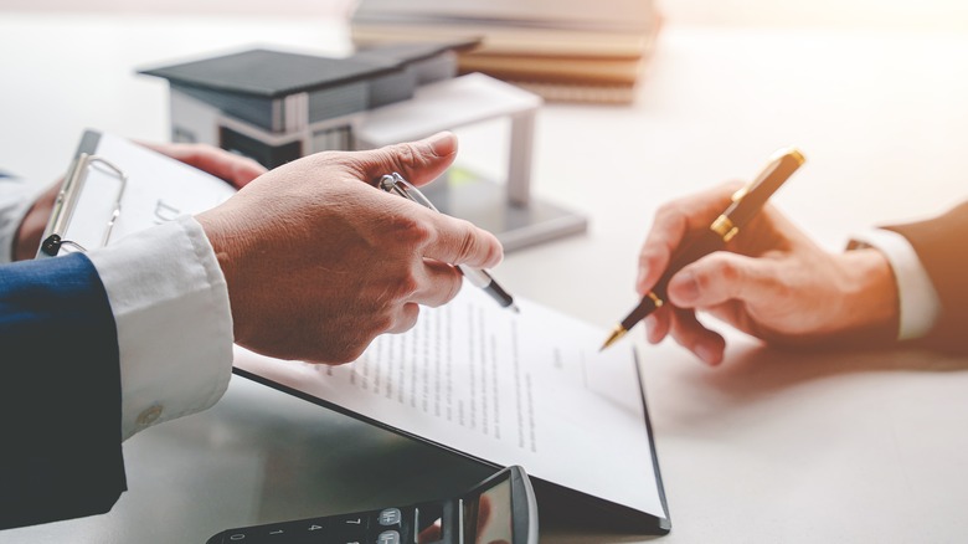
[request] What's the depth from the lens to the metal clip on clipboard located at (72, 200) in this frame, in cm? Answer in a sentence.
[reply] Along the camera's viewing axis, the metal clip on clipboard located at (72, 200) is 70.6 cm out.
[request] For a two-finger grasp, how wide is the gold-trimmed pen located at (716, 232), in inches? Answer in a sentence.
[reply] A gripper closing on the gold-trimmed pen located at (716, 232) needs an opening of about 0.4 in.
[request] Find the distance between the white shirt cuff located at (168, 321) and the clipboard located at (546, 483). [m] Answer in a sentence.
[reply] The white shirt cuff located at (168, 321) and the clipboard located at (546, 483) are 0.178 m apart.
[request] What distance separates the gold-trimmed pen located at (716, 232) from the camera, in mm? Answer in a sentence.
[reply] In camera coordinates, the gold-trimmed pen located at (716, 232) has a depth of 820 mm.
